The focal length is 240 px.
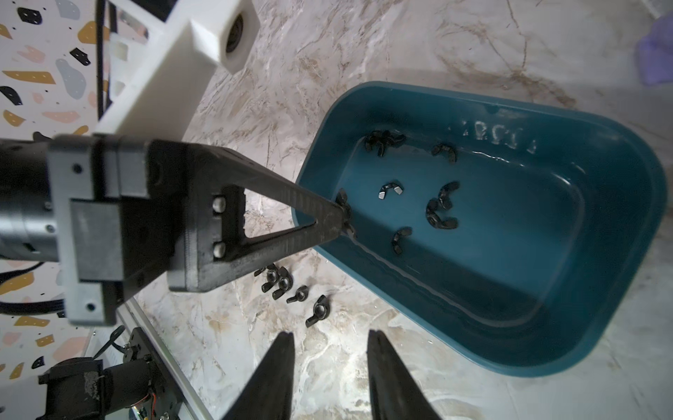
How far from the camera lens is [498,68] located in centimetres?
23.6

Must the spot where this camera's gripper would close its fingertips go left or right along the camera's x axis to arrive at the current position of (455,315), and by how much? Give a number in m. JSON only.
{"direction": "right", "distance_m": 0.108}

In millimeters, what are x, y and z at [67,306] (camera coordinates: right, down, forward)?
(-89, 31, 80)

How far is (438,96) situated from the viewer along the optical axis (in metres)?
0.196

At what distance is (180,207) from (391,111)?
22.4 cm

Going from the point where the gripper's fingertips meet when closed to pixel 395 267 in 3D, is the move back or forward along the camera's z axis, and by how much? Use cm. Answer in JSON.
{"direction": "forward", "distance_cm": 14.8}

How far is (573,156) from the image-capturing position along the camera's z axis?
0.568 ft

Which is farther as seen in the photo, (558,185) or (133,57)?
(558,185)

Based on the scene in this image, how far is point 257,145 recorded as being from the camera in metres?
0.403

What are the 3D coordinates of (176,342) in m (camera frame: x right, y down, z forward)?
(-0.273, 0.220, 0.415)

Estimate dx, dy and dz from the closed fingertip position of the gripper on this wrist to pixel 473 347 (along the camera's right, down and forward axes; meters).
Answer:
(0.095, 0.037, 0.063)

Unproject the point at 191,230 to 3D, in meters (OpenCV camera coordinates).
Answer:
(-0.060, 0.009, 0.101)

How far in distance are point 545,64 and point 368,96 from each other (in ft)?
0.532

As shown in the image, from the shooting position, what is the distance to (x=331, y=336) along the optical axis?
272 millimetres

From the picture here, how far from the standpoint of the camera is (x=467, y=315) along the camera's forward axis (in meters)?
0.207

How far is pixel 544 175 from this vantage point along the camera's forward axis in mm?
198

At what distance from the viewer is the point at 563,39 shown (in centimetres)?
21.4

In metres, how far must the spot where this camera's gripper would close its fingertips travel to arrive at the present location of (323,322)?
0.199

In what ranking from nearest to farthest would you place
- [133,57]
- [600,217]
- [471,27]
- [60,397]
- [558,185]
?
[133,57] < [600,217] < [558,185] < [471,27] < [60,397]

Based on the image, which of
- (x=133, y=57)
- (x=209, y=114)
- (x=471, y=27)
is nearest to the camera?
(x=133, y=57)

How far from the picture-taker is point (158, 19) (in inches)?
3.71

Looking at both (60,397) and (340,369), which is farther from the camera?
(60,397)

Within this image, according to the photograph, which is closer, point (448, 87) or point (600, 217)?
point (600, 217)

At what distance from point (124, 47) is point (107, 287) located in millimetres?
89

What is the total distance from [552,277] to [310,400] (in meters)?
0.264

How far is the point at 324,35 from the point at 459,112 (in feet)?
0.901

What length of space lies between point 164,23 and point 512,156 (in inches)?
10.11
